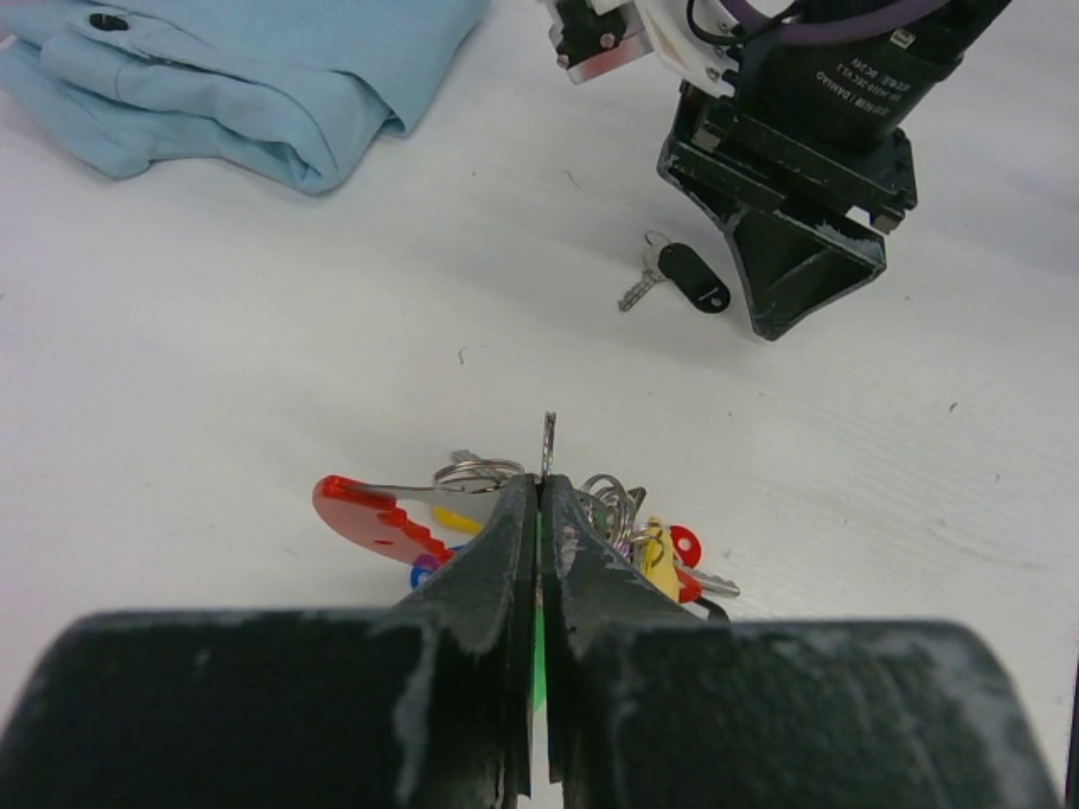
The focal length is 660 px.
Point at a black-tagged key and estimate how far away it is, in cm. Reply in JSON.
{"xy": [680, 262], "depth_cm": 35.6}
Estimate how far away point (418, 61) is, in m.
0.386
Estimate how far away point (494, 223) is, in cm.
37.1
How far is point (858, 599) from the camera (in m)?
0.284
